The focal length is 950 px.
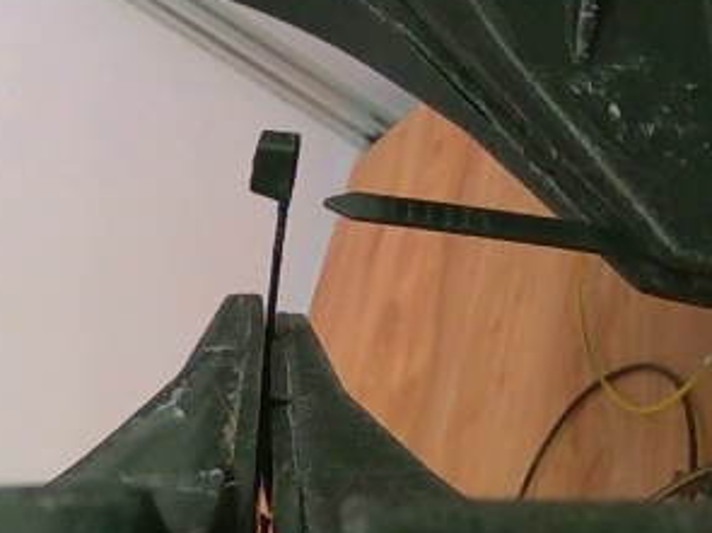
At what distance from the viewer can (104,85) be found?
79.7cm

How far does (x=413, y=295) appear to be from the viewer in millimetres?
627

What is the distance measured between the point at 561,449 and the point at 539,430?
0.022 meters

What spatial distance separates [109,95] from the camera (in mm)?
797

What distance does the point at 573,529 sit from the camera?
0.035 meters

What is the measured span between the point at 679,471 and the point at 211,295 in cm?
47.6

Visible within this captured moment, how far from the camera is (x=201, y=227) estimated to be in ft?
2.600

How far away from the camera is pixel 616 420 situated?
40.2 cm

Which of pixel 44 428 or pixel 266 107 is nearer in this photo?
pixel 44 428

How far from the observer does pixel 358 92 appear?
3.002 ft

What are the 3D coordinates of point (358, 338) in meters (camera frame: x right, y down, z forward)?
(0.000, 0.050, 0.672)

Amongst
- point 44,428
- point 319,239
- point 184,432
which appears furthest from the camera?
point 319,239

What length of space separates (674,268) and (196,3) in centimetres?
79.7

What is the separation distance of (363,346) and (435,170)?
0.146 metres

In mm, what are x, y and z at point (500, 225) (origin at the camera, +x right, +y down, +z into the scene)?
(21, -6, 143)

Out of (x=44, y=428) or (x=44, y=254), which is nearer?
(x=44, y=428)

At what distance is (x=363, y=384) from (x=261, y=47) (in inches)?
15.65

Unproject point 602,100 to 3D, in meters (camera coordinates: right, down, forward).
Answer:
(0.033, -0.023, 0.131)

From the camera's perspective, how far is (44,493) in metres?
0.034

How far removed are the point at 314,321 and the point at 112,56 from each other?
0.299 metres

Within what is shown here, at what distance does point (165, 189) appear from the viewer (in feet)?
2.586

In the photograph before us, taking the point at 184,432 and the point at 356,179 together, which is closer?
the point at 184,432

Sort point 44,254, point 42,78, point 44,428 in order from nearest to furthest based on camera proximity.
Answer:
point 44,428
point 44,254
point 42,78
